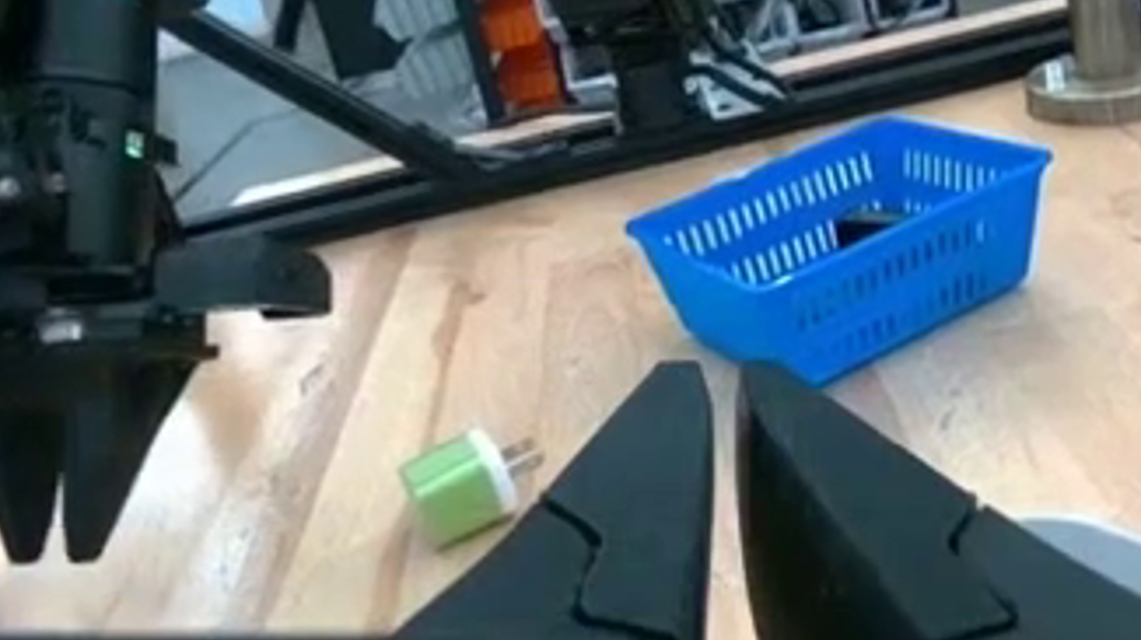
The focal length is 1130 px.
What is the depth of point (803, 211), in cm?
54.1
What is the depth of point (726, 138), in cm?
75.1
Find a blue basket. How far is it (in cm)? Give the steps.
Location: (803, 306)
Edge pixels: (685, 319), (1040, 170)
Apparent size = √((1040 − 685)² + (319 − 170)²) = 385 px
True size ≈ 15.9 cm
Distance from the camera = focal length × true size ÷ apparent size = 1130 × 15.9 ÷ 385 = 46.7 cm
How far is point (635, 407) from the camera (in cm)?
9.3
